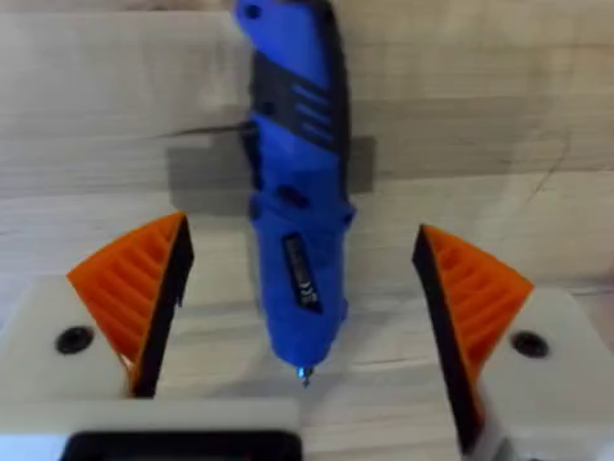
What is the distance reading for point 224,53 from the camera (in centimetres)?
24.0

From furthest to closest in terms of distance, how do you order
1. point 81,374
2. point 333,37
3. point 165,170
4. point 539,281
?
point 539,281, point 165,170, point 333,37, point 81,374

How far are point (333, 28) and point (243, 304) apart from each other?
6.86 inches

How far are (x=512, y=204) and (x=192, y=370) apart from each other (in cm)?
23.6

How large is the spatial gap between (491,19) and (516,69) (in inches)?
1.23

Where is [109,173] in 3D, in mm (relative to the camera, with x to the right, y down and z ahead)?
(-111, -32, 259)

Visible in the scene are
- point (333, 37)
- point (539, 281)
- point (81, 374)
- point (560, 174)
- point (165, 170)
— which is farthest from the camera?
point (539, 281)

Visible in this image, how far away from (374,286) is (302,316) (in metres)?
0.067

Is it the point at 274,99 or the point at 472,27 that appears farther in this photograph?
the point at 472,27

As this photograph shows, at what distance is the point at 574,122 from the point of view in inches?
10.85

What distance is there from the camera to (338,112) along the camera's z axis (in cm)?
22.6

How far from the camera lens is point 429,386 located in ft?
1.144

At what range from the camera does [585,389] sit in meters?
0.094

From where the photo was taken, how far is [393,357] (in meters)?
0.334

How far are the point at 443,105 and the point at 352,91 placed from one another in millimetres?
53

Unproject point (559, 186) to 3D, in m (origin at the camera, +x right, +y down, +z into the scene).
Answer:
(0.155, -0.027, 0.292)

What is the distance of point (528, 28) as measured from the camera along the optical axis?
251 millimetres

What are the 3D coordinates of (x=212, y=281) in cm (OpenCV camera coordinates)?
(-5.9, 3.2, 29.4)

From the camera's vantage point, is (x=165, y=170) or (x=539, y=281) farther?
(x=539, y=281)

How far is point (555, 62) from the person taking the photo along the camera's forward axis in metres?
0.260

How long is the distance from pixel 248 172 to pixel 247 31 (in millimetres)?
79

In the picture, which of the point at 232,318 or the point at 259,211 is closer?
the point at 259,211

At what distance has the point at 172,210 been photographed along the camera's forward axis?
271 millimetres
